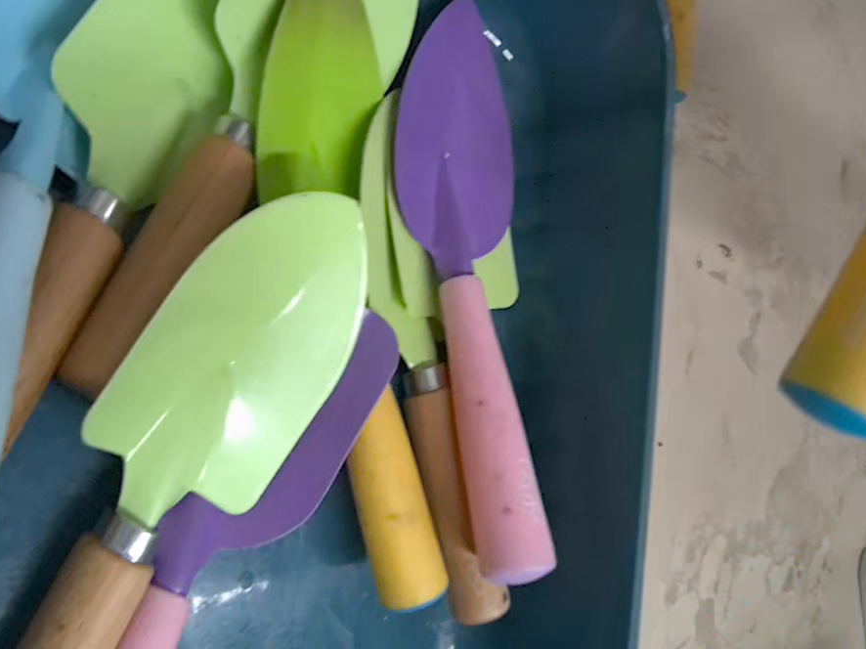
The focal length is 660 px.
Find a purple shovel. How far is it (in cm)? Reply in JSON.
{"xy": [455, 127], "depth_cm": 26.1}
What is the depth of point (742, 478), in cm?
44.2
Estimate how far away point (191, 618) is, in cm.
20.9
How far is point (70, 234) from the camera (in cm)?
17.0
